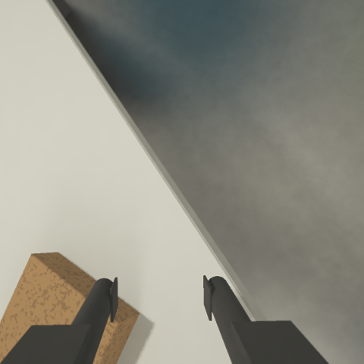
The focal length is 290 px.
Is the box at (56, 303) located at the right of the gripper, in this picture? No.
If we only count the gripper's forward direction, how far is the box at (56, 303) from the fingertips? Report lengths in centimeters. 9.6 centimeters.
